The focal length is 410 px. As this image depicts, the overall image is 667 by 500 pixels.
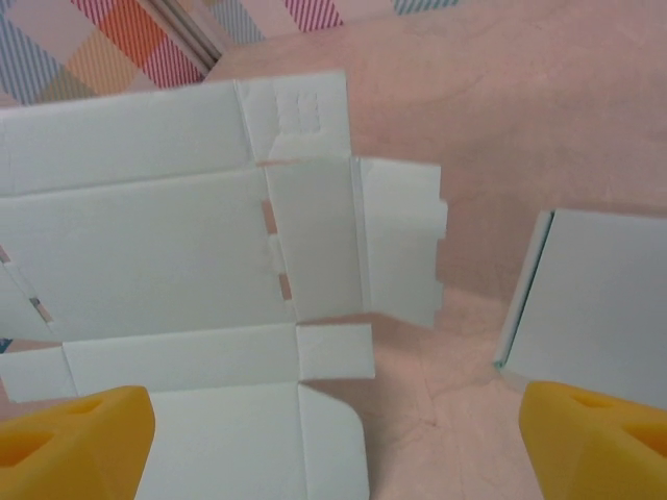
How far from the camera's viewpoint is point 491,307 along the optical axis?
0.277 metres

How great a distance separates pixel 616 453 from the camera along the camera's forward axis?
0.063 meters

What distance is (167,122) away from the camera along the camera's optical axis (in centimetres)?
17.6

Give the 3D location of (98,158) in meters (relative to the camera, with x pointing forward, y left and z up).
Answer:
(0.184, 0.104, 0.042)

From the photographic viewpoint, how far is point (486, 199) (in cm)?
32.1

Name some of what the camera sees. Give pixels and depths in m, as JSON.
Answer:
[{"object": "closed folded box", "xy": [599, 292], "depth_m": 0.210}]

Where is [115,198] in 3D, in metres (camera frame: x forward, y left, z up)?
(0.196, 0.103, 0.025)

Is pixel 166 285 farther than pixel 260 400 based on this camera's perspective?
No

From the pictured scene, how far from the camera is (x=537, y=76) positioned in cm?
35.6

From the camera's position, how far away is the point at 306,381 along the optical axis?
0.268 m

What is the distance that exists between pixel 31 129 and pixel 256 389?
184 millimetres

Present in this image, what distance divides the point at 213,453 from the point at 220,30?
715 millimetres

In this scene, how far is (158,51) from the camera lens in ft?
2.431

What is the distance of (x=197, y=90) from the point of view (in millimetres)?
169

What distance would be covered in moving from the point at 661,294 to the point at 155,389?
28.7 centimetres

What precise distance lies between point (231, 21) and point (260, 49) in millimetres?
75

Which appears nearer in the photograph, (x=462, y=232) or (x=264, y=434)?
(x=264, y=434)

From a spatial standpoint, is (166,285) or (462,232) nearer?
(166,285)
